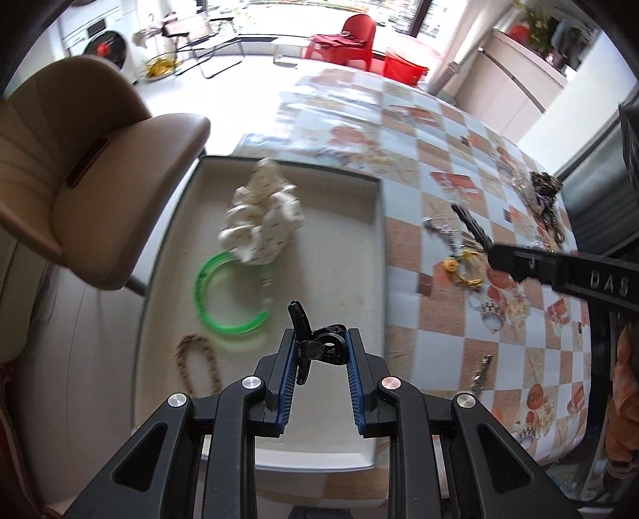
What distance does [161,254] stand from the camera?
19.2cm

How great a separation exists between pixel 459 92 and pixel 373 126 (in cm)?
179.1

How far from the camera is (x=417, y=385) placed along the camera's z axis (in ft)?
0.722

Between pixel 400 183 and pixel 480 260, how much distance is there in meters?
0.153

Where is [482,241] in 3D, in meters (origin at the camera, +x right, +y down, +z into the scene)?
(0.116, -0.023, 0.151)

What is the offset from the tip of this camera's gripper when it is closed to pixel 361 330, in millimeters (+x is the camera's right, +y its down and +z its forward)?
(38, 20, 98)

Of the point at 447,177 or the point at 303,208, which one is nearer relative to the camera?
the point at 303,208

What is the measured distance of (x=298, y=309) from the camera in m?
0.120

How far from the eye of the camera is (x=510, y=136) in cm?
81.9

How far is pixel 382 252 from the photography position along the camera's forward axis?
9.11 inches

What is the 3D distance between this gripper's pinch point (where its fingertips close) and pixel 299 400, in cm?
10.4

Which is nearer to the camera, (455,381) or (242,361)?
(242,361)

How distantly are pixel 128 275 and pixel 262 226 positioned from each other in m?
0.366

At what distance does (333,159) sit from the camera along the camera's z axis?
1.006ft

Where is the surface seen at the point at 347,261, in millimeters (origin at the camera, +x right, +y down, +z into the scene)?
(25, -11, 251)

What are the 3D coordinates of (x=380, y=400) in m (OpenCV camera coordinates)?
(0.019, 0.042, 0.073)

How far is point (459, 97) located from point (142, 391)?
2219 millimetres

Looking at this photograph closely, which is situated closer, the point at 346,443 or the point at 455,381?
the point at 346,443

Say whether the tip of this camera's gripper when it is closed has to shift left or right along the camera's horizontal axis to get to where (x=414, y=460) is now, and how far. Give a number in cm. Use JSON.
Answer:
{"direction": "right", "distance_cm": 2.2}

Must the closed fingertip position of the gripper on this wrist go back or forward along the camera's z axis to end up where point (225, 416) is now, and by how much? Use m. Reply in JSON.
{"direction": "back", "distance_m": 0.072}

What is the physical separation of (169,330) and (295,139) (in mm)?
290

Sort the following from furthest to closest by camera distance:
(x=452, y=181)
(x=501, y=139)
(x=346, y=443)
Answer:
(x=501, y=139) > (x=452, y=181) > (x=346, y=443)

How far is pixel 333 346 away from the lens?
0.374ft

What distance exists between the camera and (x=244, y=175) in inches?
10.23

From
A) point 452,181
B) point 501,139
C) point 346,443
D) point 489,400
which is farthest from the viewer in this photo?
point 501,139

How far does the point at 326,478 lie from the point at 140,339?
0.688ft

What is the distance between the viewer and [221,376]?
0.192m
